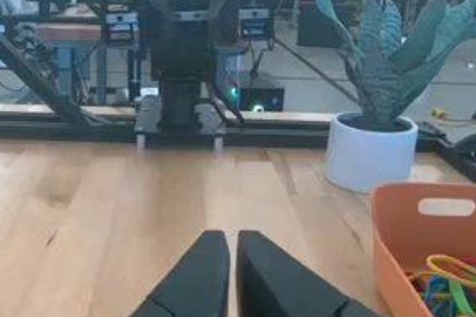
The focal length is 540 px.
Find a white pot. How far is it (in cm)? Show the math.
Pixel: (369, 155)
Endpoints: (327, 150), (413, 156)
Span in the image = √((413 - 327)² + (156 - 150)²) = 86 px
True span ≈ 9.5 cm
Depth = focal length · true span / span in the image = 540 · 9.5 / 86 = 59.7 cm
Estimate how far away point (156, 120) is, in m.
0.765
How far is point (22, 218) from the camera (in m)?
0.539
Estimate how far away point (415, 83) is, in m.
0.600
